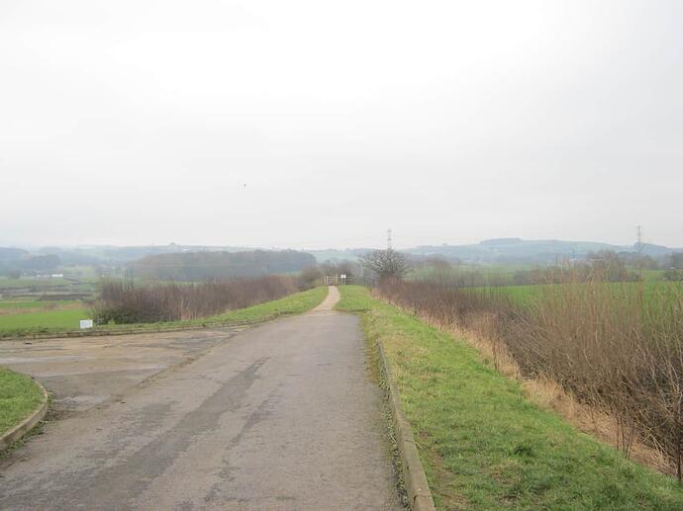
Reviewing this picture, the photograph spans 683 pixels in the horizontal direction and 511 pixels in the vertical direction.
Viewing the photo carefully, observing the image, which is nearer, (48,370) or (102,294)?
(48,370)

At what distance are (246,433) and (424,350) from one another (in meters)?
6.94

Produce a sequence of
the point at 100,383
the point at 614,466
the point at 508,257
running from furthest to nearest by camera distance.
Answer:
the point at 508,257 → the point at 100,383 → the point at 614,466

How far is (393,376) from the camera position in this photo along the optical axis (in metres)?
9.95

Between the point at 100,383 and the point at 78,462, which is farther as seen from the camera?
the point at 100,383

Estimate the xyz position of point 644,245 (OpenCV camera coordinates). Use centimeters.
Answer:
(616, -20, 1172)

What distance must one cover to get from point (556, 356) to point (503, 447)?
6761 millimetres

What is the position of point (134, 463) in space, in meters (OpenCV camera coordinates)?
(-2.16, 2.16, 6.00)

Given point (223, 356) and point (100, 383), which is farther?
point (223, 356)

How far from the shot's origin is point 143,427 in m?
7.54

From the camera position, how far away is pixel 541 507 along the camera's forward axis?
15.2ft

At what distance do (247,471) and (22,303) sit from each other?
54.6m

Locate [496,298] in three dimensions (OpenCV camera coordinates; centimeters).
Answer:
(614, 169, 2288)

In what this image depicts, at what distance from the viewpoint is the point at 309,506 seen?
4.76 m

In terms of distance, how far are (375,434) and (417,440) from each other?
0.82 m

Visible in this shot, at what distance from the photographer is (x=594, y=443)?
6.92 metres

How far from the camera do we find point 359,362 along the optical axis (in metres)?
12.8

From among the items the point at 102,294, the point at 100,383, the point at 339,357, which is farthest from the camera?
the point at 102,294

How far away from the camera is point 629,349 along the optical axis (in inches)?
376

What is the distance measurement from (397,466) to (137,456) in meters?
2.82

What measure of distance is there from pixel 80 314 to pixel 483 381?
111 feet

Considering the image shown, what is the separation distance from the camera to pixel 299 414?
812 centimetres

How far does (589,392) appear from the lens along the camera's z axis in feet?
35.0
